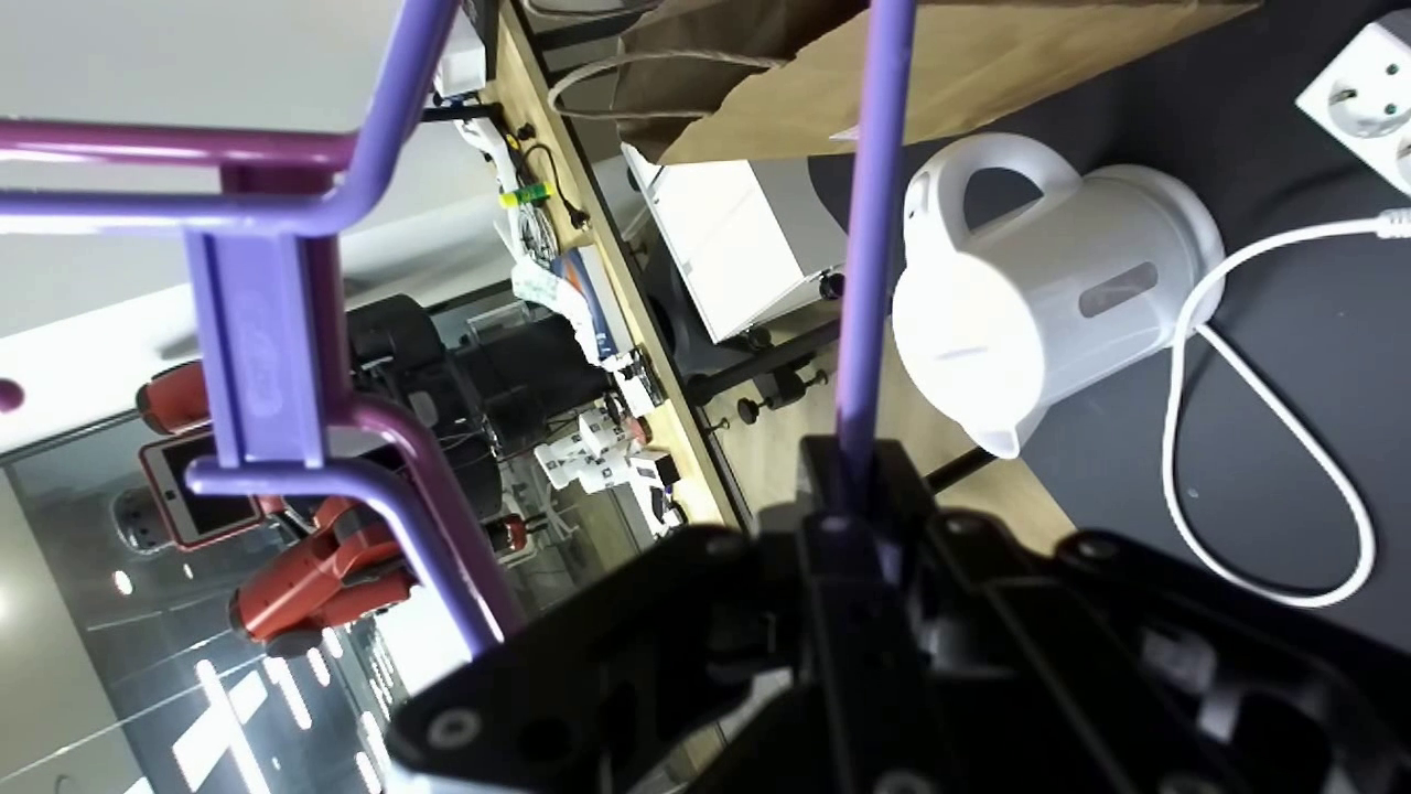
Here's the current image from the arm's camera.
A scan reads the image's pixels row by row starting from the top. Which does it reach first, the power strip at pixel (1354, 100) or the black bar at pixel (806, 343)?
A) the power strip B) the black bar
A
With only the camera's flash as light, would the black bar receive more flash light than the white kettle?
A) no B) yes
A
If a robot cleared objects in order of distance from the camera, nearest first, would the black bar be cleared before the white kettle?
A) no B) yes
A
With the origin at the black bar and x increasing to the left in the image, is the power strip's x coordinate negative or positive?
A) positive B) negative
B
If the white kettle and the power strip swapped places, would the white kettle end up farther right in the picture?
A) yes B) no
A
